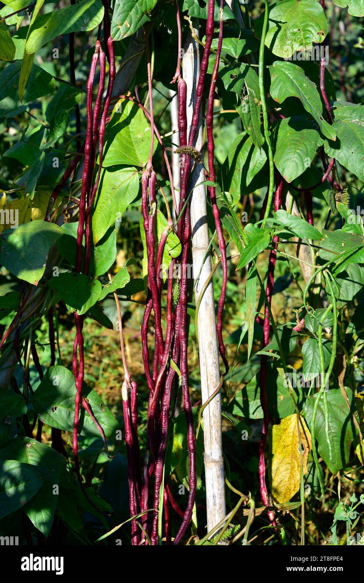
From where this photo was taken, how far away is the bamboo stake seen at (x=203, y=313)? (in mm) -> 999 mm
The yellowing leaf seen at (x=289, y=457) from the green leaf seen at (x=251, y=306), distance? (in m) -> 0.265 m
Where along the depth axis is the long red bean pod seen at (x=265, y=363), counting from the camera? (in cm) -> 109.7 cm
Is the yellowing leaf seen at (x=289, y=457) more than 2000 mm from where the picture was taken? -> no
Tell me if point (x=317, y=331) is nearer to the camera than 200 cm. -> yes
